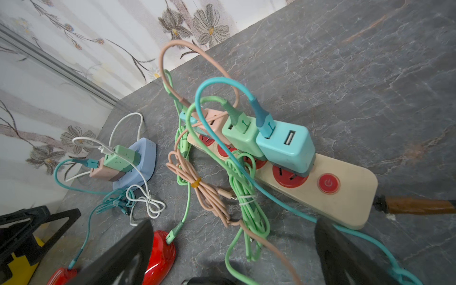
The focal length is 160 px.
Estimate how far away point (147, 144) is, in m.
0.357
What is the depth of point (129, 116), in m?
0.550
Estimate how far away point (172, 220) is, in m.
0.253
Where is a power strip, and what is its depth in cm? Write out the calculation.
Location: (338, 189)
Edges: (306, 205), (330, 158)
Span in pixels = sqrt((330 - 306)**2 + (205 - 158)**2) = 53 px
Real span ~ 4.7 cm
Distance = focal length * real span / span in pixels = 160 * 4.7 / 53 = 14.2 cm
